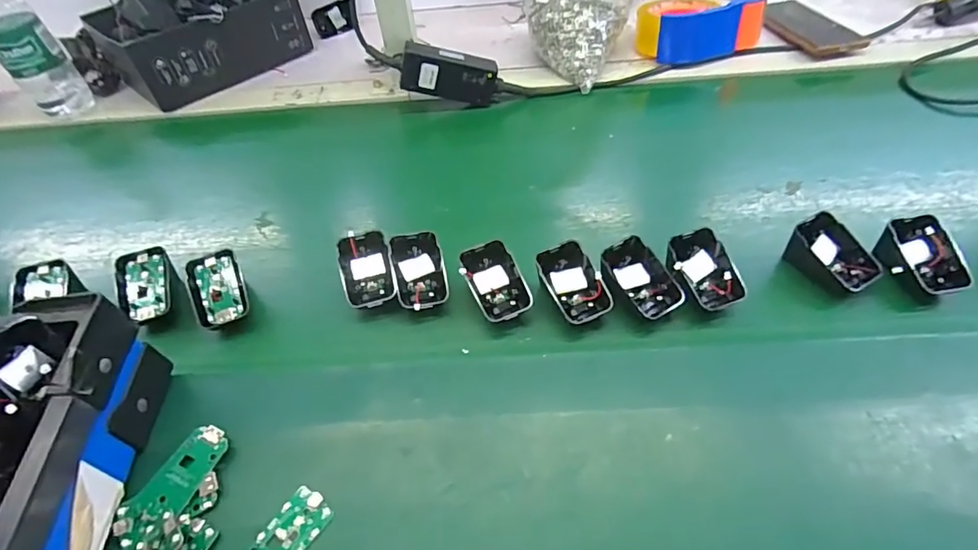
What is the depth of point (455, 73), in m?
0.600
